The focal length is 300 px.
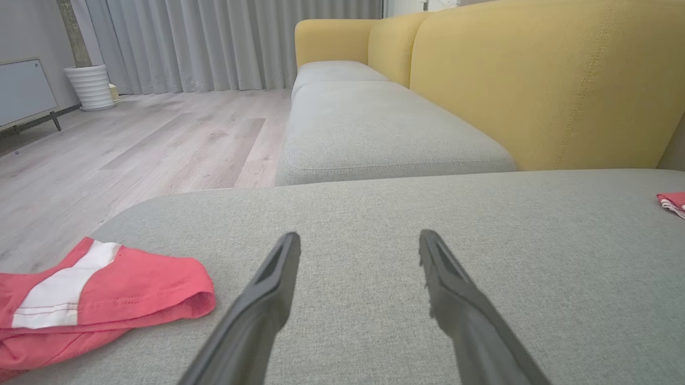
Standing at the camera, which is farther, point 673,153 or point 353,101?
point 353,101

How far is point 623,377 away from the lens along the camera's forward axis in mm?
186

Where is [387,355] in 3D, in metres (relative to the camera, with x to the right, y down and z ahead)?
(0.033, 0.119, 0.211)

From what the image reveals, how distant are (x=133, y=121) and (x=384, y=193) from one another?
2677mm

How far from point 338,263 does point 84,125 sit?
2930 mm

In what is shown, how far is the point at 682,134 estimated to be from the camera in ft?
2.027

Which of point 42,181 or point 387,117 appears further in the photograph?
point 42,181

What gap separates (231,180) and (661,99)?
1.428 m

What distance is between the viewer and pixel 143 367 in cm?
21.3

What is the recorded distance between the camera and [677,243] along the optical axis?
29.9cm

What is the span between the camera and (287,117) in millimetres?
2457

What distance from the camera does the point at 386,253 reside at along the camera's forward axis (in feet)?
1.005

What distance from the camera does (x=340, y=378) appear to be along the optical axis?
0.199m

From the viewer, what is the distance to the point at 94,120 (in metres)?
2.517

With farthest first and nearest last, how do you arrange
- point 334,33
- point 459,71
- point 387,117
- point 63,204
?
point 334,33
point 63,204
point 459,71
point 387,117

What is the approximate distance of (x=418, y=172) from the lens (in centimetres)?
66.2

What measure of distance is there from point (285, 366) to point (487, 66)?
955 mm

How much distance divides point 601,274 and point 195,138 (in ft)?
7.010

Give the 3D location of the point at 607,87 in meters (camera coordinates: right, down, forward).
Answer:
(0.516, -0.207, 0.560)

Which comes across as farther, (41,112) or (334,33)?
(334,33)

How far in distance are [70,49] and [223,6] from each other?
1.468m

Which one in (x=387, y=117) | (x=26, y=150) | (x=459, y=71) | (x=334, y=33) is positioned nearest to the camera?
(x=387, y=117)

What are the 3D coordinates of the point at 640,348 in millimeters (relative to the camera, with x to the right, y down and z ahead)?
(228, 119, 201)
